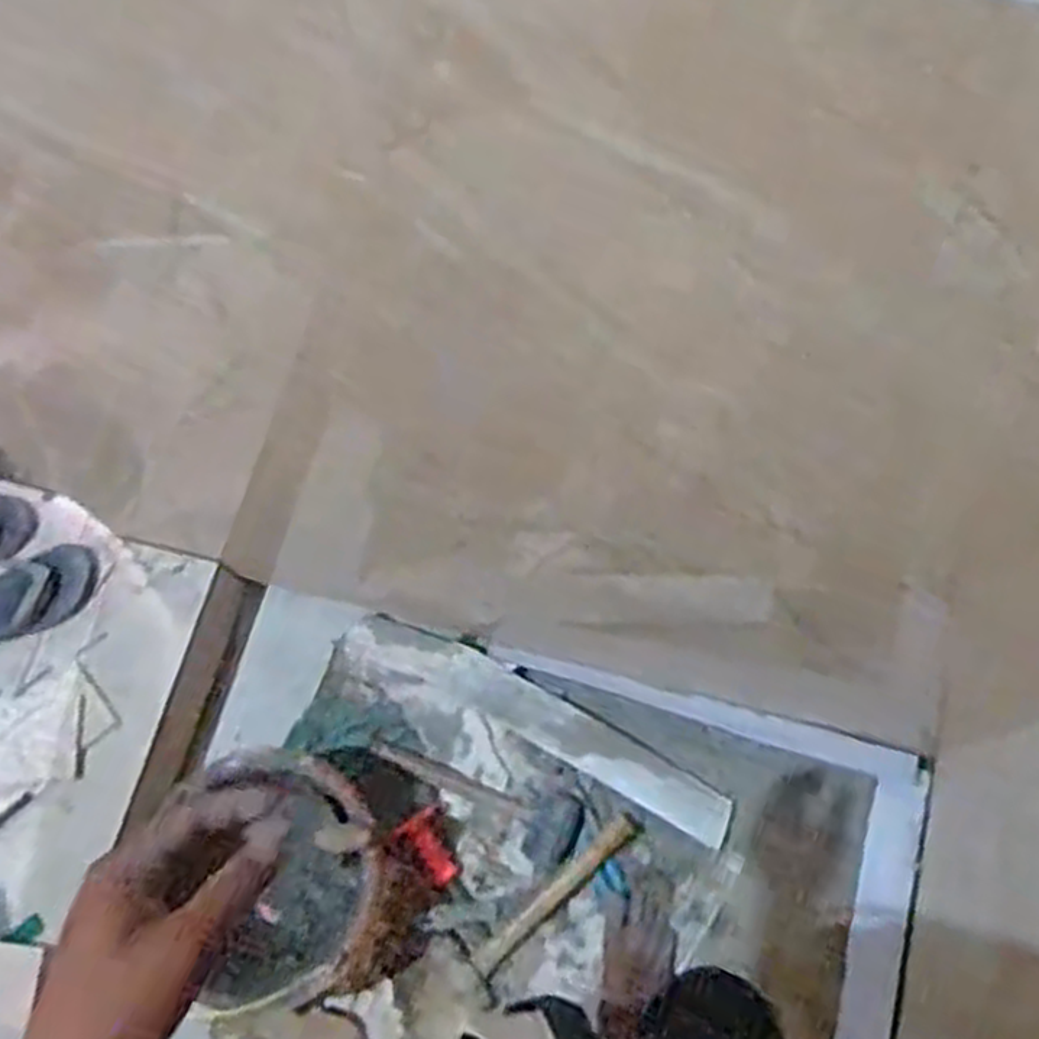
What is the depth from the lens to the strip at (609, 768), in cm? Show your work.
Edges: (482, 683), (727, 832)
True span across the view: about 38.4 cm
Span in the image = sqrt((727 - 482)^2 + (832 - 683)^2) = 287 px
Focal length: about 1050 px
Depth = focal length * true span / span in the image = 1050 * 38.4 / 287 = 140.5 cm
